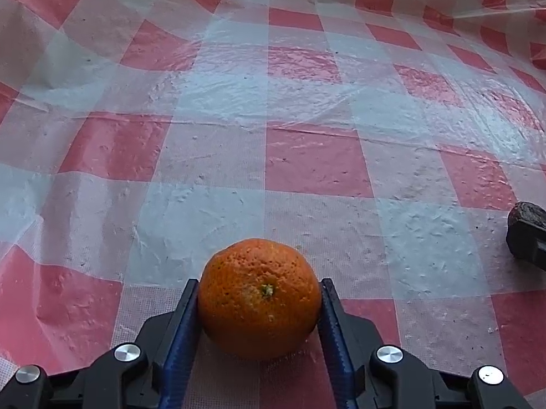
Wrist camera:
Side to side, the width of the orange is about 38 mm.
